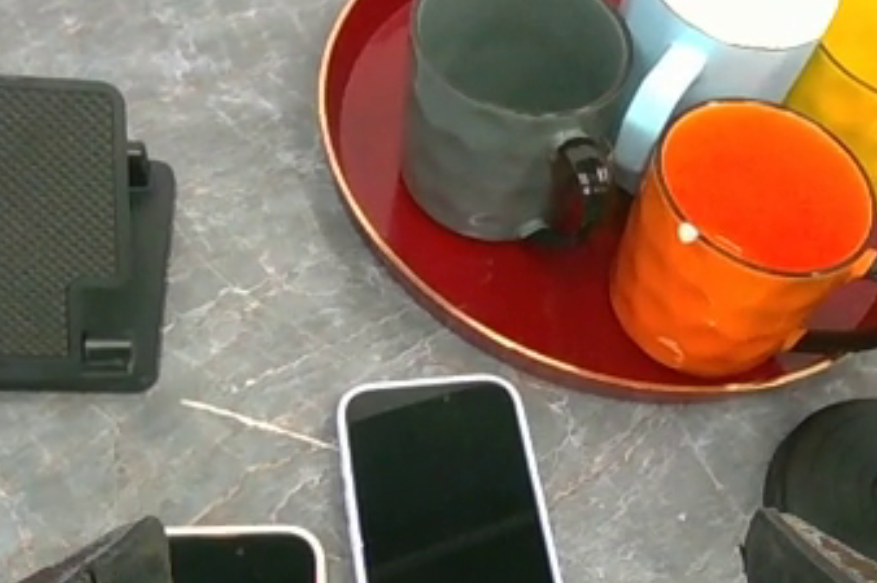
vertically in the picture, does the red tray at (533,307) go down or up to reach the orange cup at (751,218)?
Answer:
up
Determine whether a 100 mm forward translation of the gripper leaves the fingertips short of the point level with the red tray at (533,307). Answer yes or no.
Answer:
yes
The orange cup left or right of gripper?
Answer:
right
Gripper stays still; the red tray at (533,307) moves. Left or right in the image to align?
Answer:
left
